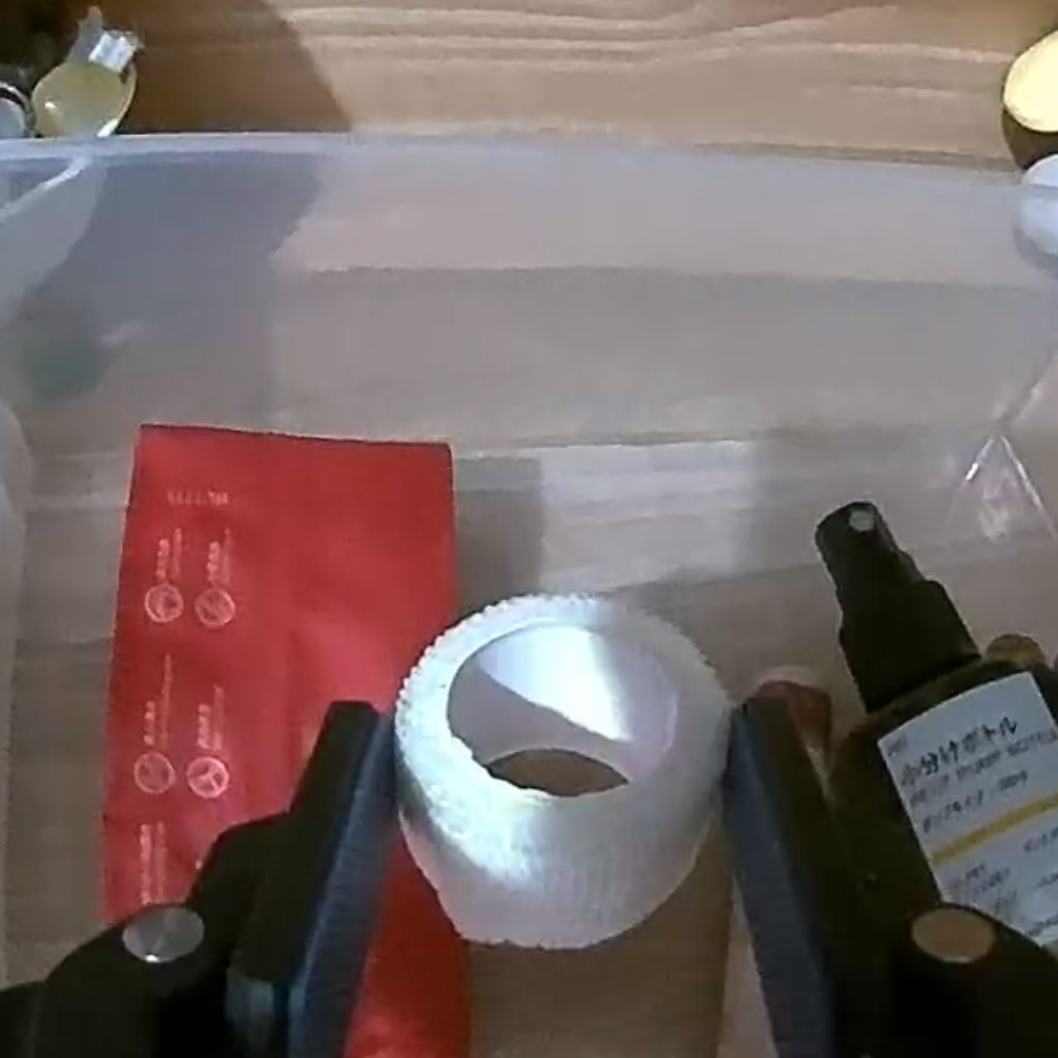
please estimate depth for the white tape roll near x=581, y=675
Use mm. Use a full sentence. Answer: The range from the camera to the white tape roll near x=581, y=675 is 129 millimeters.
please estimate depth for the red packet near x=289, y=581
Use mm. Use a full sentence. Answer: The range from the camera to the red packet near x=289, y=581 is 167 millimeters.
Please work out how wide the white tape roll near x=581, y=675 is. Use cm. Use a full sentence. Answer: The white tape roll near x=581, y=675 has a width of 3.5 centimeters.
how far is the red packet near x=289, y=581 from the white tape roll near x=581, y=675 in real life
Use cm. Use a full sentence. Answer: The white tape roll near x=581, y=675 and the red packet near x=289, y=581 are 6.0 centimeters apart.
